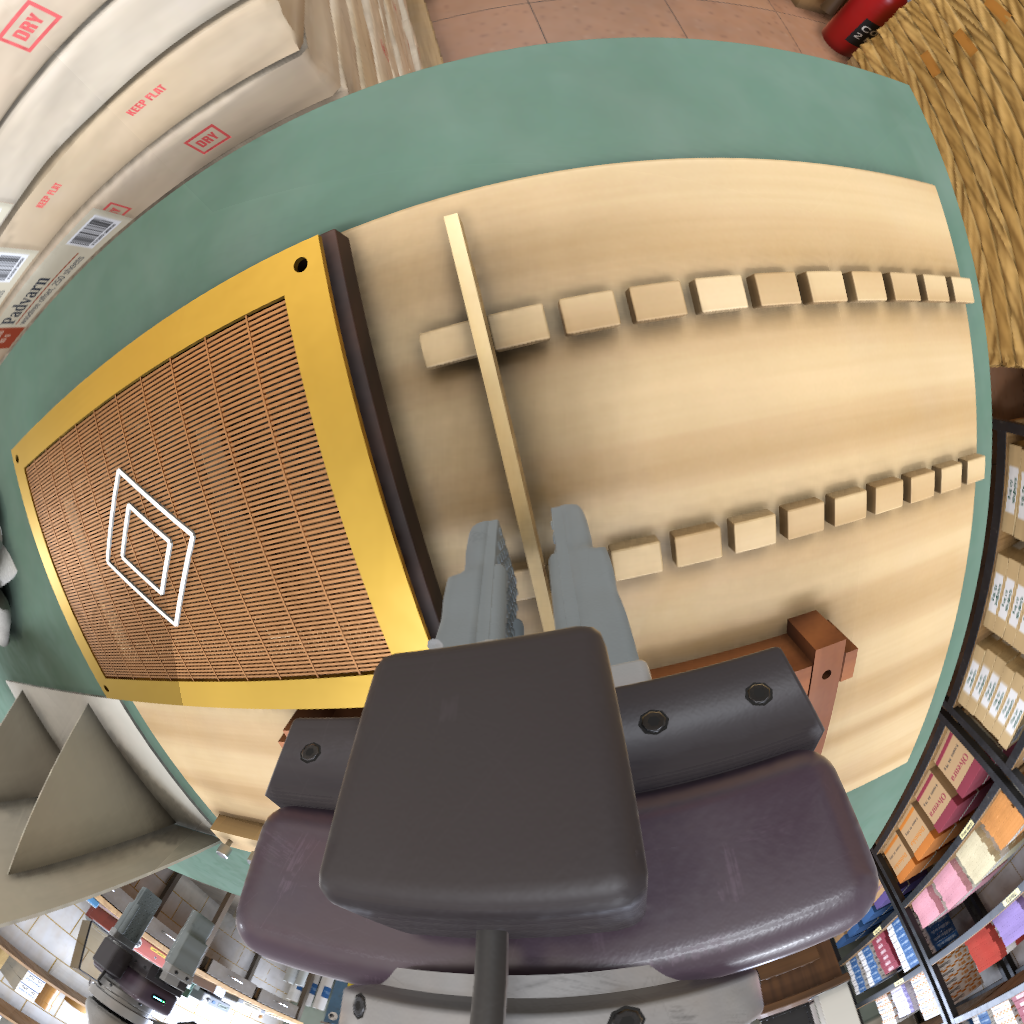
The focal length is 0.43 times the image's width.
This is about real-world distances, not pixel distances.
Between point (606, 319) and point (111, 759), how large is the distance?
0.57 metres

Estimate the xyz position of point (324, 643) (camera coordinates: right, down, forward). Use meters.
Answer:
(-0.081, 0.057, 0.175)

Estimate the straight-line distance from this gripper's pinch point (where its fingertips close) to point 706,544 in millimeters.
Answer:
75

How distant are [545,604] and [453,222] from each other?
148 millimetres

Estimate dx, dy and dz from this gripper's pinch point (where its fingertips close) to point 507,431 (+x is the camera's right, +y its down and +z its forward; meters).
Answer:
(-0.009, -0.040, -0.004)

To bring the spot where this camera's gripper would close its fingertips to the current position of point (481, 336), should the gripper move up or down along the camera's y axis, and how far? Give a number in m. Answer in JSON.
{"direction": "up", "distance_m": 0.072}

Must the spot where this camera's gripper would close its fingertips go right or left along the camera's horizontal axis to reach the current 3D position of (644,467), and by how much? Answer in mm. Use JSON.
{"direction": "right", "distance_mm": 46}

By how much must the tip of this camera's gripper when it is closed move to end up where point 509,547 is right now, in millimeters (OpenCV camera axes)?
(-8, 3, 29)

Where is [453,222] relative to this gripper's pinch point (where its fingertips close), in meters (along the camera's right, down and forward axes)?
(-0.028, -0.114, -0.025)

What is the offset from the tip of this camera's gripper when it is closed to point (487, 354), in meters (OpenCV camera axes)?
(-0.016, -0.066, -0.012)

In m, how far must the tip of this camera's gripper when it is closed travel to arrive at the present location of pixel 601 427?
0.06

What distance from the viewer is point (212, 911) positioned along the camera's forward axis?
176.2 cm

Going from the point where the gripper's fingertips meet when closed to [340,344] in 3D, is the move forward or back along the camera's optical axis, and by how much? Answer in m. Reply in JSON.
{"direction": "back", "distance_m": 0.019}

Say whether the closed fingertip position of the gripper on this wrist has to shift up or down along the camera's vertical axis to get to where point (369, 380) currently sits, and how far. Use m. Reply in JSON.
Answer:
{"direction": "up", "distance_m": 0.060}

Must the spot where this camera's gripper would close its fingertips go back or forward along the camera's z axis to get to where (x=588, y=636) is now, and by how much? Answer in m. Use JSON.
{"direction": "back", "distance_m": 0.105}

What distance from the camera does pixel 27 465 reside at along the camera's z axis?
164mm

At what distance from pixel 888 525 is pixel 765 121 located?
0.21 metres

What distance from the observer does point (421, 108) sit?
0.461 ft

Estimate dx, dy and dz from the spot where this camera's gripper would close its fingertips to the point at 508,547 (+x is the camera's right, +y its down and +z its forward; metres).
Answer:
(-0.009, 0.003, 0.029)

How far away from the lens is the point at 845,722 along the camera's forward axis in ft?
0.69
